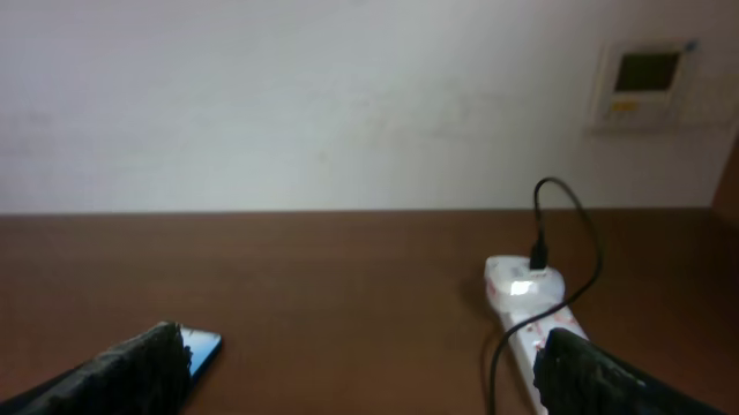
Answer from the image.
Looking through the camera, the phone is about 37 cm away.
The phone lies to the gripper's left.
